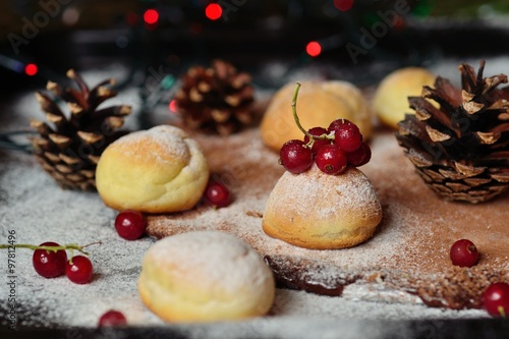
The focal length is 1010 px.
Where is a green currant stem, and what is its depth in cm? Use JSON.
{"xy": [300, 126], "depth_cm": 40.4}
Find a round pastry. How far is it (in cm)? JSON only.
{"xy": [205, 279], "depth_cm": 35.7}
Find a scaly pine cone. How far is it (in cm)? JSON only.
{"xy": [76, 131], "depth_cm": 46.8}
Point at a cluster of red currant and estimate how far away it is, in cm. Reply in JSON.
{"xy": [325, 147], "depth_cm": 40.6}
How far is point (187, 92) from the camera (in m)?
0.548
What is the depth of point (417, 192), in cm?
46.4
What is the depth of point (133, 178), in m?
0.436
